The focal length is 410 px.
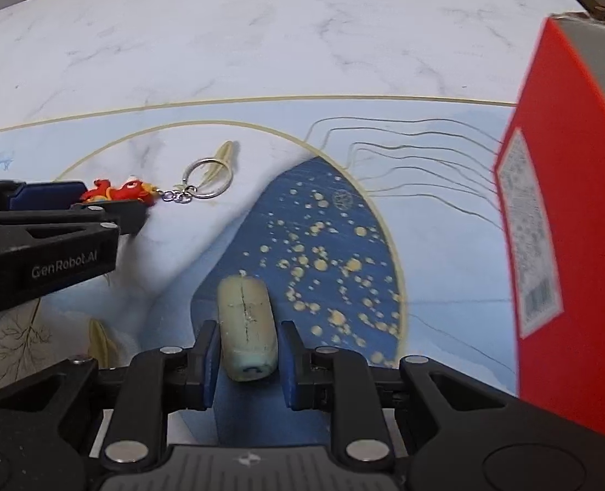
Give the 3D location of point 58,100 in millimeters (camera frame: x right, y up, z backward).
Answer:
(-207, 126, -291)

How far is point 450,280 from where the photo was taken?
199mm

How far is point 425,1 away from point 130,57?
285 millimetres

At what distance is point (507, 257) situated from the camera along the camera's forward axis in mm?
203

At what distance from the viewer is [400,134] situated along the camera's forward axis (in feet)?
0.815

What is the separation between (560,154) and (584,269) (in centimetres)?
5.0

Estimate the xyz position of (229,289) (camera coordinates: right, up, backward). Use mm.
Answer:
(-30, -18, -164)

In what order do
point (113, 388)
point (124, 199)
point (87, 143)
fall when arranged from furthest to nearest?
point (87, 143)
point (124, 199)
point (113, 388)

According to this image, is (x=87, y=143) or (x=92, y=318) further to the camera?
(x=87, y=143)

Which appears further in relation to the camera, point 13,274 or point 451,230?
point 451,230

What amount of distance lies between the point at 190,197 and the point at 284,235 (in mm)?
61

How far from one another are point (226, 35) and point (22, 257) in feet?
0.927

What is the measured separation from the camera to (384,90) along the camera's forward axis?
10.64 inches

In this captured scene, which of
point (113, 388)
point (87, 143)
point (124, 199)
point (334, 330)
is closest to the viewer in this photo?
point (113, 388)

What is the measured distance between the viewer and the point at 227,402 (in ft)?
0.569

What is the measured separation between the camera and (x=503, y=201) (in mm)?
211

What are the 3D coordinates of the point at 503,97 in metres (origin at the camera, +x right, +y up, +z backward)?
(0.153, 0.107, -0.266)

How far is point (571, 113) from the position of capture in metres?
0.133

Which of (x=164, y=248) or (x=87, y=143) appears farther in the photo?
(x=87, y=143)

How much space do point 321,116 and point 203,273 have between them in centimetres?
12.8

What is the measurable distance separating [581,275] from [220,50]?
0.299m

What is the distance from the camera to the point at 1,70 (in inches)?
13.17

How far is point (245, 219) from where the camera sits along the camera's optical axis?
0.221 metres
